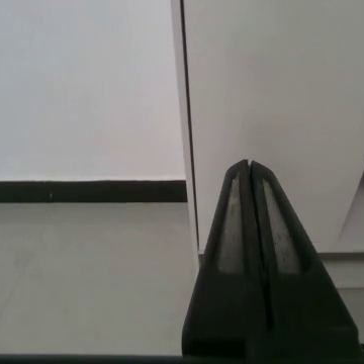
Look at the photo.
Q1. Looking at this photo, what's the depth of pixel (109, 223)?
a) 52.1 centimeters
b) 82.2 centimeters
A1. b

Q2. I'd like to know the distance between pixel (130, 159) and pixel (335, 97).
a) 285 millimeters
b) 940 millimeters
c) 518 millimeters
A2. c

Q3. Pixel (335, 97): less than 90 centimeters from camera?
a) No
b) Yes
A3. b

